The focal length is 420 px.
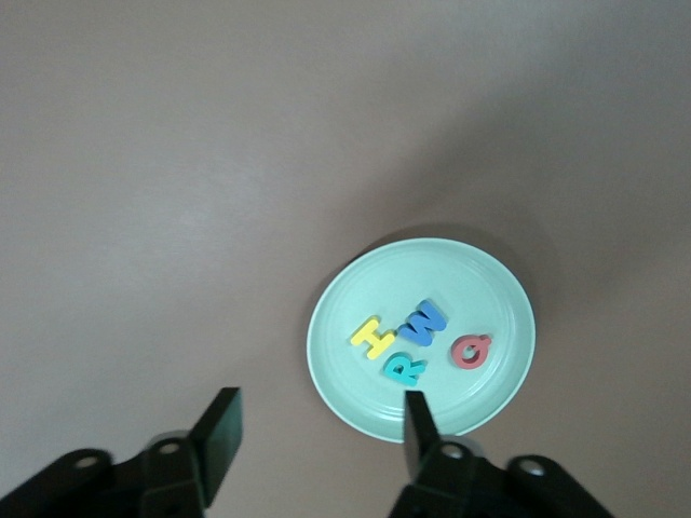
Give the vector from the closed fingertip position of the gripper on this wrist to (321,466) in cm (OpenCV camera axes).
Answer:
(-1.8, 14.7, 26.5)

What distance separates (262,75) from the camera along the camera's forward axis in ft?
1.074

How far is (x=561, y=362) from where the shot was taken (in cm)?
40.4

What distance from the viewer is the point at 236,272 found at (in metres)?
0.371

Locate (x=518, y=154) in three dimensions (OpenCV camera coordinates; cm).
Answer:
(14.3, -9.2, 35.0)

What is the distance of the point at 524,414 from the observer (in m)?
0.419

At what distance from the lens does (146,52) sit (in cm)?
32.0

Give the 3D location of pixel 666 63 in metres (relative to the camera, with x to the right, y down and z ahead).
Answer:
(0.257, -0.162, 0.336)

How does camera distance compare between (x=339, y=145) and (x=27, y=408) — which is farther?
(x=27, y=408)

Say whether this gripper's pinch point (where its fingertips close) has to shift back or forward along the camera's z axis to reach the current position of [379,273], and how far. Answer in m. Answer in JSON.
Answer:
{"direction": "forward", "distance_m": 0.206}

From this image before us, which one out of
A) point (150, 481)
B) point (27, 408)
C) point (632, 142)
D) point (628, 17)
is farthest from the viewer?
point (27, 408)

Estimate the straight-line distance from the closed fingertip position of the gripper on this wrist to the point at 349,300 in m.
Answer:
0.214

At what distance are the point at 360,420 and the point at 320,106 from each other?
0.281 m

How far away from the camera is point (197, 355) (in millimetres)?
391

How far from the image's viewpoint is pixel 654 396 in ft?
1.372

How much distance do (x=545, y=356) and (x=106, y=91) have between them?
0.450 metres

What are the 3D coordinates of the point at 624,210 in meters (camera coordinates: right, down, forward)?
(0.244, -0.047, 0.367)

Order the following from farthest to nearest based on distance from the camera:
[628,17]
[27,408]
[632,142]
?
1. [27,408]
2. [632,142]
3. [628,17]

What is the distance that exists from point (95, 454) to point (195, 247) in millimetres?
273

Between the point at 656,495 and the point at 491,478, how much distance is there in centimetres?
49.3

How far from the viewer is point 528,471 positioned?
103mm

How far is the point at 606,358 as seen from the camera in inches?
15.94

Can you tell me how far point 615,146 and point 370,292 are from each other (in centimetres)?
24.3

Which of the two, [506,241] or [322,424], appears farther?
[322,424]

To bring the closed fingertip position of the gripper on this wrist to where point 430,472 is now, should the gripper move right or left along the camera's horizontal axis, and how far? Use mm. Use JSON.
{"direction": "right", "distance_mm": 31}

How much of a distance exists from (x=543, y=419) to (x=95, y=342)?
0.442 meters
